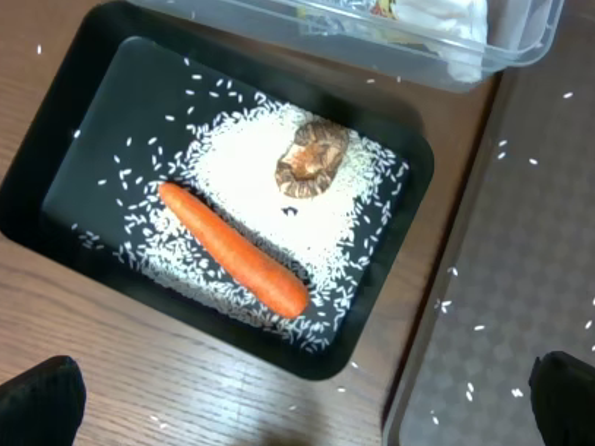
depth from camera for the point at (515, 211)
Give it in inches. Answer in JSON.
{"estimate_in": 14.1}
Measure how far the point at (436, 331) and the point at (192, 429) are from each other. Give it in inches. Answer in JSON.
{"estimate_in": 7.8}
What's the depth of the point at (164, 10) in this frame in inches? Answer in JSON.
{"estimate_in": 14.4}
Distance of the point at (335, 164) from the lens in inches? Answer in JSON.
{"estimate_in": 13.9}
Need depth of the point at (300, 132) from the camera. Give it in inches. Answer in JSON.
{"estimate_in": 13.6}
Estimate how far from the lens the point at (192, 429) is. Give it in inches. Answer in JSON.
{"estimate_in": 14.2}
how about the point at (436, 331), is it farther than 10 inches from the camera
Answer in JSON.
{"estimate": true}
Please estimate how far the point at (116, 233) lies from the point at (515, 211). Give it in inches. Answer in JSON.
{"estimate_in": 12.0}
